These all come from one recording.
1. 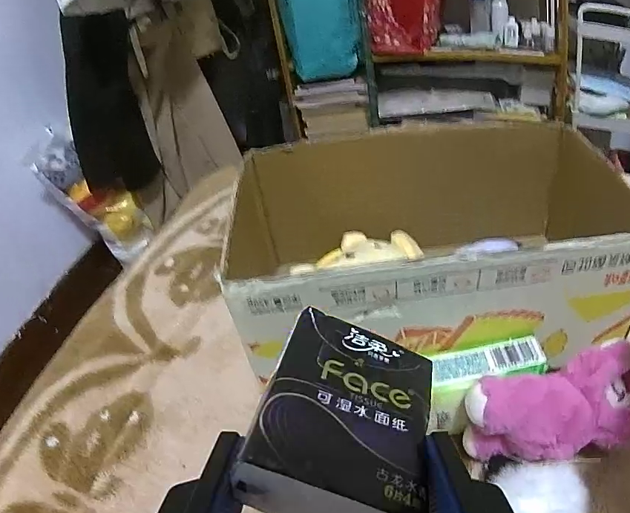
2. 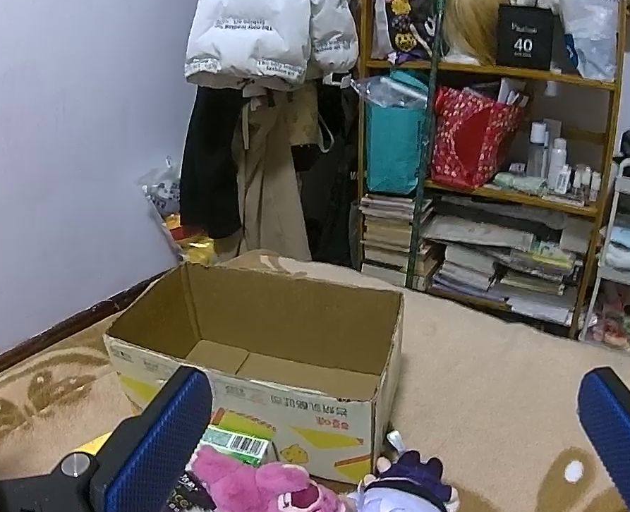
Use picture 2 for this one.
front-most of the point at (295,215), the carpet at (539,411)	carpet at (539,411)
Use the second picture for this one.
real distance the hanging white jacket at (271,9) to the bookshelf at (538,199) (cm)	81
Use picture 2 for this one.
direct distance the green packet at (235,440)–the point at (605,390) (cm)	30
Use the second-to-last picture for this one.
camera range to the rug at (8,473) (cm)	28
